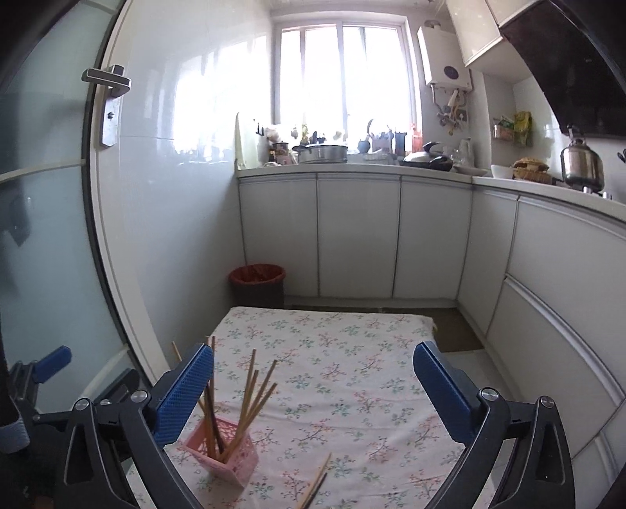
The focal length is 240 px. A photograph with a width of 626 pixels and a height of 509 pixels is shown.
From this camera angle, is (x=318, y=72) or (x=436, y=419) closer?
(x=436, y=419)

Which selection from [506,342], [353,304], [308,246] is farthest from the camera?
[353,304]

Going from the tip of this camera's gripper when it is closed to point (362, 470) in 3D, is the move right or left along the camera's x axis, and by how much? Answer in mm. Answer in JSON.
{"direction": "right", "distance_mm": 75}

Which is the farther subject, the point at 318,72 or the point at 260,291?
the point at 318,72

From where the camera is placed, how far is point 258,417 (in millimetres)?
390

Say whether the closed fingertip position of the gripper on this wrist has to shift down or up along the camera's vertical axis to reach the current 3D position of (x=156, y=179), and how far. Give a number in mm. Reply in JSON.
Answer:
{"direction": "up", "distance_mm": 317}

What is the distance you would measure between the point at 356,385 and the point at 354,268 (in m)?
0.806

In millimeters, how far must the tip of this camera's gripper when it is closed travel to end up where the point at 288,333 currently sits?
520

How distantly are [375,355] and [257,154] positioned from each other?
50.32 inches

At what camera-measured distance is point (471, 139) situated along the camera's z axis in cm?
121.8

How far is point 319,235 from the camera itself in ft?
3.841

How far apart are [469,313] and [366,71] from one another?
5.822 feet

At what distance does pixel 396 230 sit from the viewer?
3.658 ft

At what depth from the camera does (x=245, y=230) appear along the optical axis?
1.209 meters

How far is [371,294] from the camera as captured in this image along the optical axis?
126.2 centimetres

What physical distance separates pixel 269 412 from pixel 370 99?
74.11 inches

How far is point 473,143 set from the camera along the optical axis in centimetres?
123.8

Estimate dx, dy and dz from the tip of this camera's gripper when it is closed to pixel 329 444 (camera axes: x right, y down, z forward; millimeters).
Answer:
(25, 250, 207)

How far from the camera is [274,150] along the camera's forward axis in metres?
1.452

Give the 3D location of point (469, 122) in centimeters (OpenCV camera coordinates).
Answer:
(113.0, -111.0, 121.8)

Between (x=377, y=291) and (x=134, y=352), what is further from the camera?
(x=377, y=291)

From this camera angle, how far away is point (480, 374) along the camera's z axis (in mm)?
782

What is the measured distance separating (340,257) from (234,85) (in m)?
1.068

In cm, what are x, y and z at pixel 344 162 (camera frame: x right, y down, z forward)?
(15.0, -55.8, 109.9)

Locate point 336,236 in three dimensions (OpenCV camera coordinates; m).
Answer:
(0.108, -0.191, 1.163)

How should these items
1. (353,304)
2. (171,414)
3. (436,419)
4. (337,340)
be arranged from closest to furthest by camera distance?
(171,414), (436,419), (337,340), (353,304)

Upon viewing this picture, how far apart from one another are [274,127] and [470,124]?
4.665 ft
